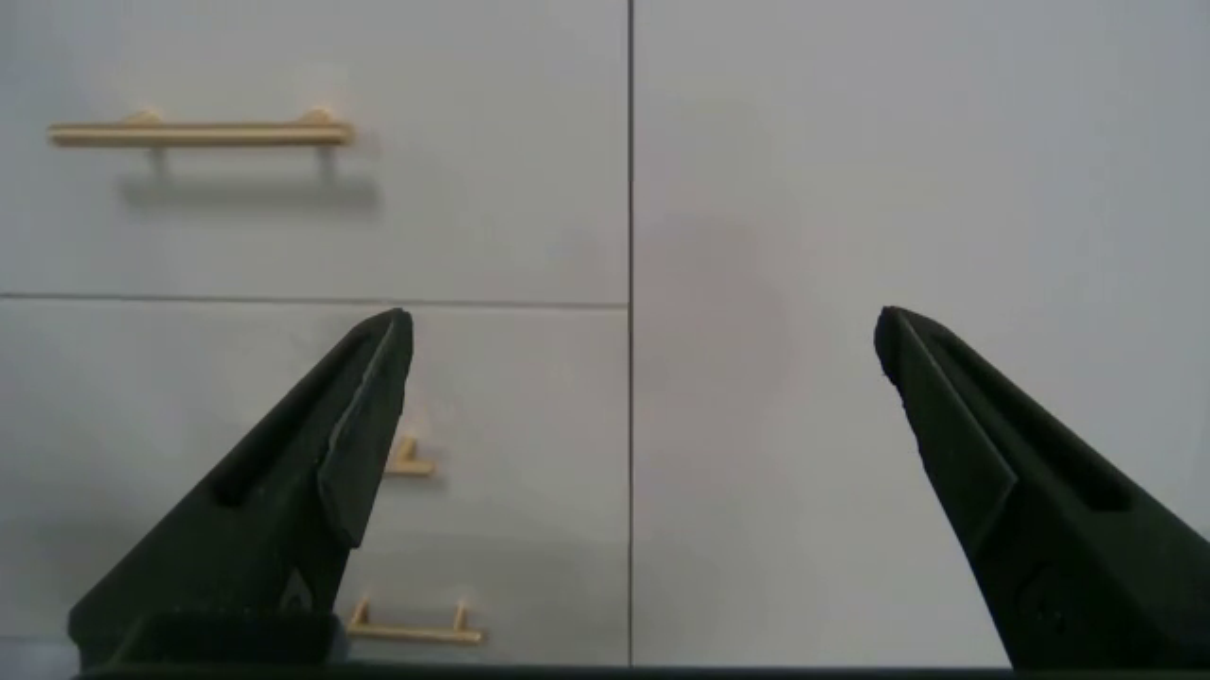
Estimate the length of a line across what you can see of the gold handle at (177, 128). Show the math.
Real span: about 15.4 cm
Opposite edges: (48, 128), (352, 128)
Apparent span = 352 - 48 = 304 px
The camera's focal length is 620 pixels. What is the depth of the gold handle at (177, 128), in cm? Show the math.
Depth = focal length * real span / apparent span = 620 * 15.4 / 304 = 31.4 cm
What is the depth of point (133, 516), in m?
0.56
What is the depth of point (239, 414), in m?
0.47
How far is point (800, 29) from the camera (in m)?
0.29
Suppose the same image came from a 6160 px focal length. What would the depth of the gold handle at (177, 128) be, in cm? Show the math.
Depth = focal length * real span / apparent span = 6160 * 15.4 / 304 = 312.1 cm
